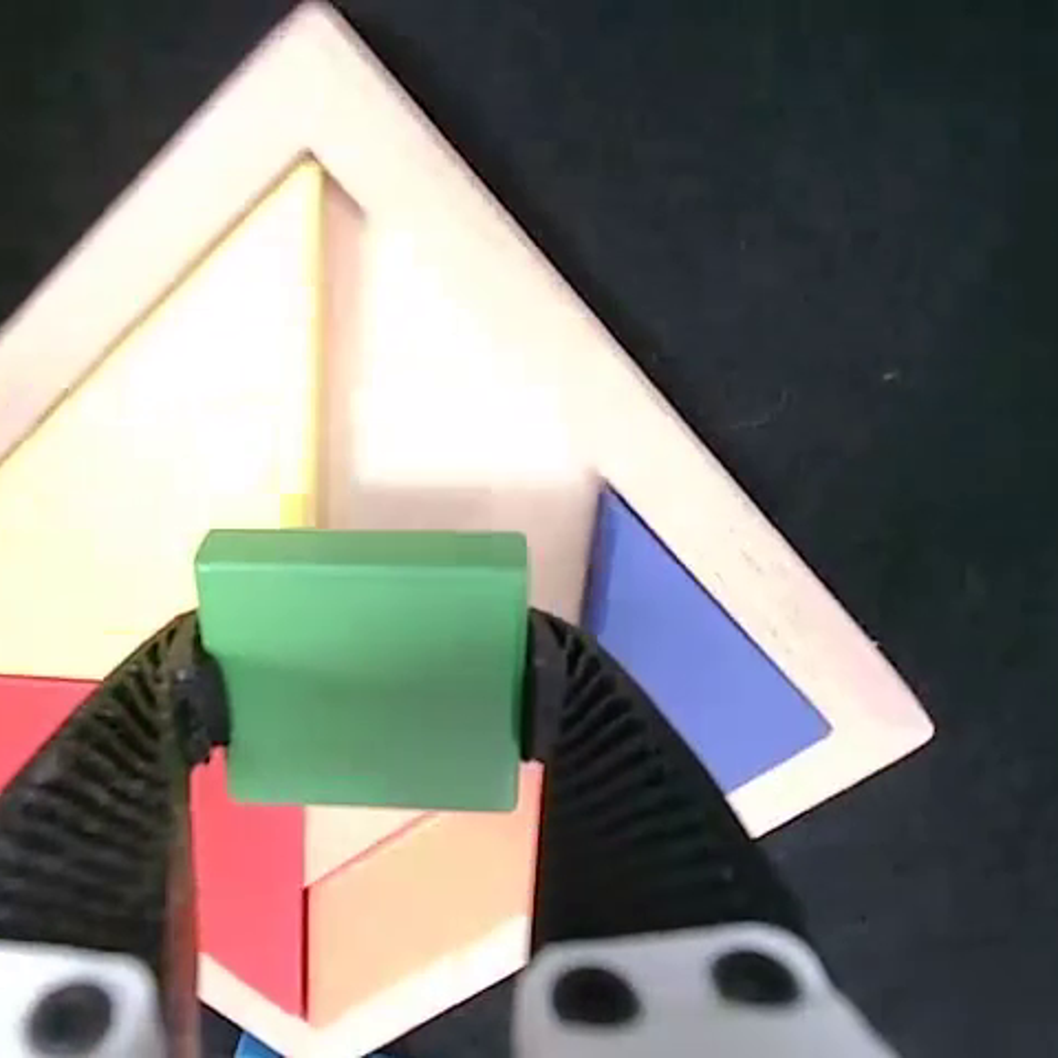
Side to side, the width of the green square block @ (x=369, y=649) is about 3.4 cm.
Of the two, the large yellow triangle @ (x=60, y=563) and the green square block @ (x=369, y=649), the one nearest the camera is the green square block.
